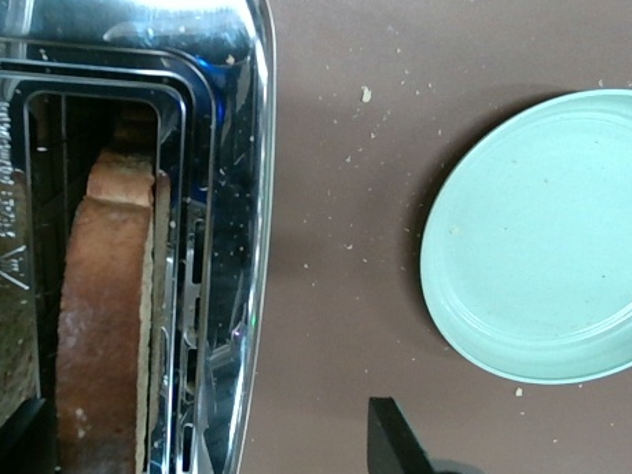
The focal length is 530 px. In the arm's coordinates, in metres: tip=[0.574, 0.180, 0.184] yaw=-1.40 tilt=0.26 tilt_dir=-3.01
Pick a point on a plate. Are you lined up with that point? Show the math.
Plate: pixel (551, 239)
Spot straight below the gripper: (215, 384)
Gap right in the image: about 0.209 m
Gap up in the image: about -0.028 m, ignoring height (the point only appears above the landing spot because of the viewpoint)
Image right, in the arm's axes = (cos(yaw), sin(yaw)) = (cos(-1.40), sin(-1.40)) = (0.170, -0.985)
Image up, in the arm's axes = (-sin(yaw), cos(yaw)) = (0.985, 0.170)
Move = gap right * image right + gap up * image up = 0.209 * (0.170, -0.985) + (-0.028) * (0.985, 0.170) = (0.008, -0.211) m
Target = tip + move = (0.574, 0.180) + (0.008, -0.211) = (0.582, -0.031) m
Distance to move = sqrt(0.008^2 + (-0.211)^2) = 0.211 m
Lined up (within 0.02 m)? 0.211 >= 0.02, so no
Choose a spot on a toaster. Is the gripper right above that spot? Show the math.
Toaster: pixel (19, 6)
Spot straight below the gripper: (215, 384)
Gap right in the image: about -0.045 m
Gap up in the image: about 0.118 m
Image right, in the arm's axes = (cos(yaw), sin(yaw)) = (cos(-1.40), sin(-1.40)) = (0.170, -0.985)
Image up, in the arm's axes = (-sin(yaw), cos(yaw)) = (0.985, 0.170)
Move = gap right * image right + gap up * image up = -0.045 * (0.170, -0.985) + 0.118 * (0.985, 0.170) = (0.109, 0.064) m
Target = tip + move = (0.574, 0.180) + (0.109, 0.064) = (0.683, 0.244) m
Distance to move = sqrt(0.109^2 + 0.064^2) = 0.126 m
Lined up (within 0.02 m)? 0.126 >= 0.02, so no
